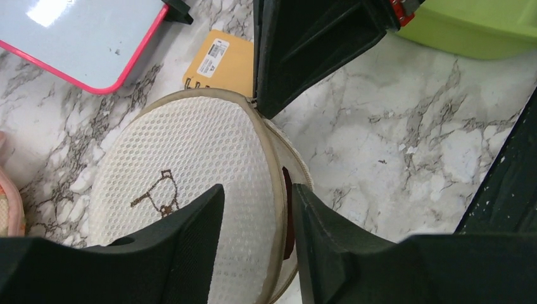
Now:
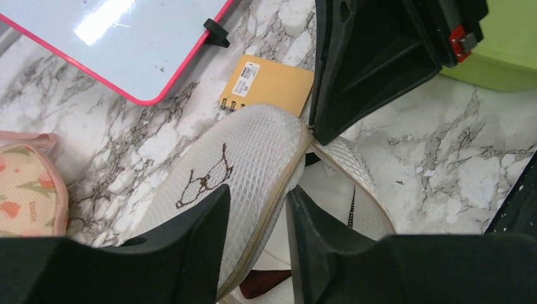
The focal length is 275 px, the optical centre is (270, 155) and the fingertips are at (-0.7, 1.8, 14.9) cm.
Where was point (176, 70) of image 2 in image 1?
[133, 52]
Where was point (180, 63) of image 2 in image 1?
[138, 43]
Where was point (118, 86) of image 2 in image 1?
[66, 73]
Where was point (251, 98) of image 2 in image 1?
[217, 79]
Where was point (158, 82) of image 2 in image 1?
[114, 66]
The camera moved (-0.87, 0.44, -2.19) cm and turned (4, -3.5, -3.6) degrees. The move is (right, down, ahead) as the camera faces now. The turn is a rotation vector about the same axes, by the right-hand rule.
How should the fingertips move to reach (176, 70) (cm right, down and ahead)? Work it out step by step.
Match in image 1: (133, 52)
Lens distortion: small
Without the rotation = (133, 52) rotated by (-4, 3.5, 3.6) degrees = (162, 68)
Shift in x = 162 - 176 = -14 px
Pixels from centre = 162 - 270 = -108 px
Depth = (focal length × move right - pixels from centre × move ahead) / shift = (275 × (-0.87) - (-108) × (-2.19)) / (-14) = (-239.25 - 236.52) / (-14) = -475.77 / (-14) = 34.0 cm
Right of the camera ≈ -11.8 cm
Down from the camera ≈ -10.6 cm
From the fingertips = (right, down, depth) - fingertips = (-11.8, -10.6, 34.0) - (-0.7, 1.8, 14.9) = (-11.1, -12.4, 19.1) cm
If I closed now, would that point be between the fingertips? no
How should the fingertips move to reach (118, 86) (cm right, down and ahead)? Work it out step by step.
Match in image 1: (66, 73)
Lens distortion: small
Without the rotation = (66, 73) rotated by (-4, 3.5, 3.6) degrees = (99, 85)
Shift in x = 99 - 118 = -19 px
Pixels from centre = 99 - 270 = -171 px
Depth = (focal length × move right - pixels from centre × move ahead) / shift = (275 × (-0.87) - (-171) × (-2.19)) / (-19) = (-239.25 - 374.49) / (-19) = -613.74 / (-19) = 32.3 cm
Right of the camera ≈ -18.1 cm
Down from the camera ≈ -8.2 cm
From the fingertips = (right, down, depth) - fingertips = (-18.1, -8.2, 32.3) - (-0.7, 1.8, 14.9) = (-17.4, -10.0, 17.4) cm
If I closed now, would that point be between the fingertips? no
